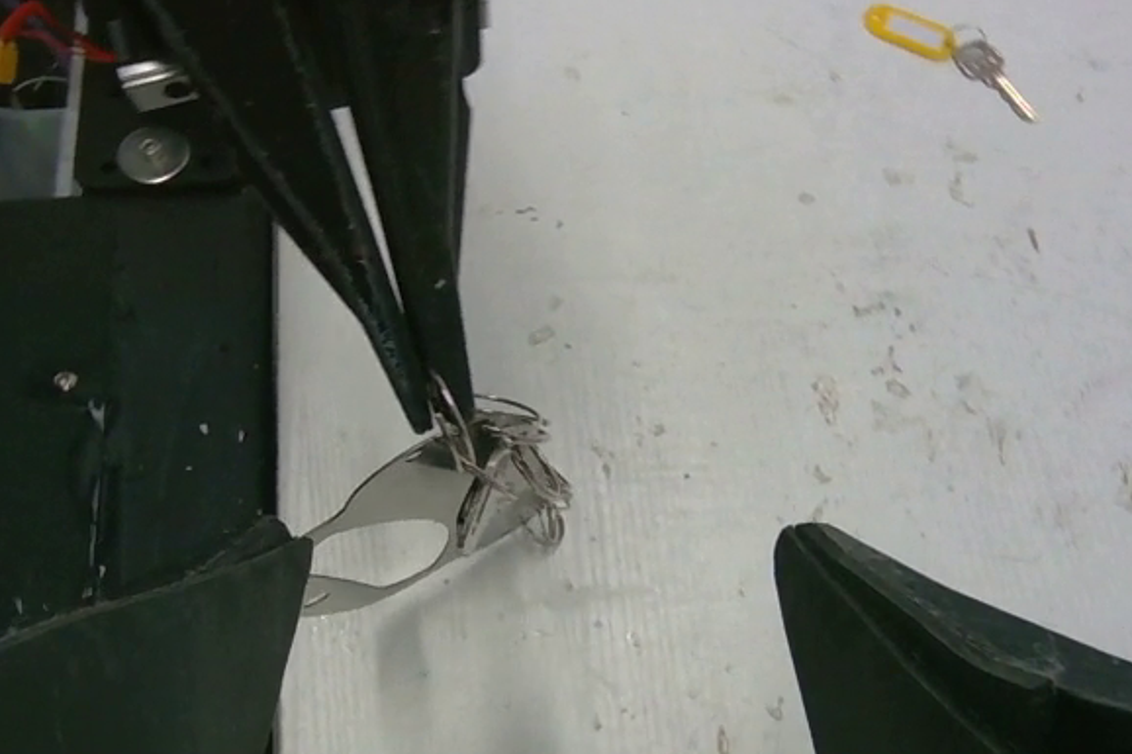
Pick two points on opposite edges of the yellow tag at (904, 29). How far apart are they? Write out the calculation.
Real size ≈ 4.9 cm
Edge pixels: (865, 13), (954, 49)
Size in pixels = √((954 - 865)² + (49 - 13)²) = 96 px
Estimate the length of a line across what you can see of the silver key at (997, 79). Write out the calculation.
Real size ≈ 5.4 cm
Edge pixels: (962, 44), (1035, 118)
Size in pixels = √((1035 - 962)² + (118 - 44)²) = 104 px
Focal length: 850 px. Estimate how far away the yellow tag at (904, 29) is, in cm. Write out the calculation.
Depth = focal length · real size / size in pixels = 850 · 4.9 / 96 = 43.4 cm
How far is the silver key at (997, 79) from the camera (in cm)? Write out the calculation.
Depth = focal length · real size / size in pixels = 850 · 5.4 / 104 = 44.1 cm
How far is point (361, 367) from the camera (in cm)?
34.7
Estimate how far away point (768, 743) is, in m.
0.31
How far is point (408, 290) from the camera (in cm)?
15.9
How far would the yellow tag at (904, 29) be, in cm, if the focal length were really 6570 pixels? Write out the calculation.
Depth = focal length · real size / size in pixels = 6570 · 4.9 / 96 = 335.3 cm
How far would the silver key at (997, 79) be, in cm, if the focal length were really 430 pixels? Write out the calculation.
Depth = focal length · real size / size in pixels = 430 · 5.4 / 104 = 22.3 cm
